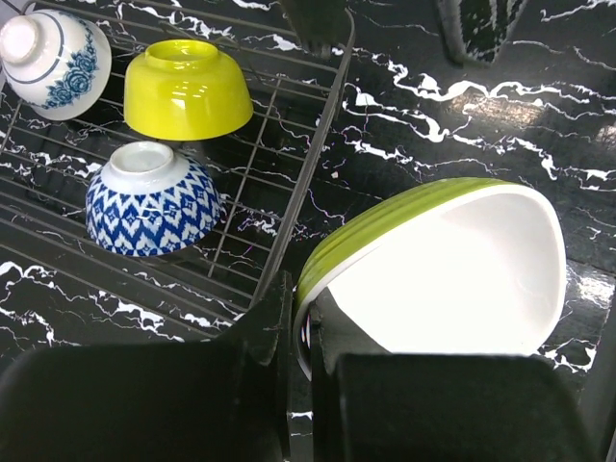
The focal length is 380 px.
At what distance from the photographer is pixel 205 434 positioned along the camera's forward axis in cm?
4.1

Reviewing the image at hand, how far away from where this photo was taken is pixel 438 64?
35.8 centimetres

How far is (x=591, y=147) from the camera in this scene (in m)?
0.322

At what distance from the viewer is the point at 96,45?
39.2 centimetres

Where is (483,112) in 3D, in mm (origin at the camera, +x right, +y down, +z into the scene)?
(161, -113, 344)

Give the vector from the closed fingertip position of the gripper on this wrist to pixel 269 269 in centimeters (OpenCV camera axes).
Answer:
(-3.6, 1.5, 21.5)

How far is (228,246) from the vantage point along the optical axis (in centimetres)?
38.1

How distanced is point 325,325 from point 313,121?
309 mm

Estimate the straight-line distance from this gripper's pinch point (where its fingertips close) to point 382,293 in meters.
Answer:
0.033

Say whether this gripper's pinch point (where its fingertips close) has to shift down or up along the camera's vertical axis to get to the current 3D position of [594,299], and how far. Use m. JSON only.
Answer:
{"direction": "down", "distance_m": 0.035}

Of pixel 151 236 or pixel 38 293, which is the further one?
pixel 38 293

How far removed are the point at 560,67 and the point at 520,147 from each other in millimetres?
82

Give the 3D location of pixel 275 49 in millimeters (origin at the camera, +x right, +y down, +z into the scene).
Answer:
(-36, -196, 395)

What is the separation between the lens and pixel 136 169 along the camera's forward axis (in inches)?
11.57

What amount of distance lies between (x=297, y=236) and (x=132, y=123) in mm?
174

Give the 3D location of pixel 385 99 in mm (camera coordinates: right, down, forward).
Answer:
(74, -132, 365)

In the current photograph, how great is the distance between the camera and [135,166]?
0.296m

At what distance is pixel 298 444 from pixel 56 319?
29.9 centimetres

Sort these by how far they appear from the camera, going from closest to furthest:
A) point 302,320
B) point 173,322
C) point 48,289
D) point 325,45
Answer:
point 302,320 → point 325,45 → point 173,322 → point 48,289

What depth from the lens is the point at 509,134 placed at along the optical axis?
1.107 ft

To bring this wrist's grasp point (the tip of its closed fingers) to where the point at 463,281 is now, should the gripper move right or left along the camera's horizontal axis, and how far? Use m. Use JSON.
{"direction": "right", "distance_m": 0.066}

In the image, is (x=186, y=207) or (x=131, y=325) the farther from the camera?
(x=131, y=325)

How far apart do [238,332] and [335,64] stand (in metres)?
0.356

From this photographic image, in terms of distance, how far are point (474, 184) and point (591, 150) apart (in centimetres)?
28.8

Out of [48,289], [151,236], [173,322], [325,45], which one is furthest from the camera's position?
[48,289]

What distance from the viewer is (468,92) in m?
0.349
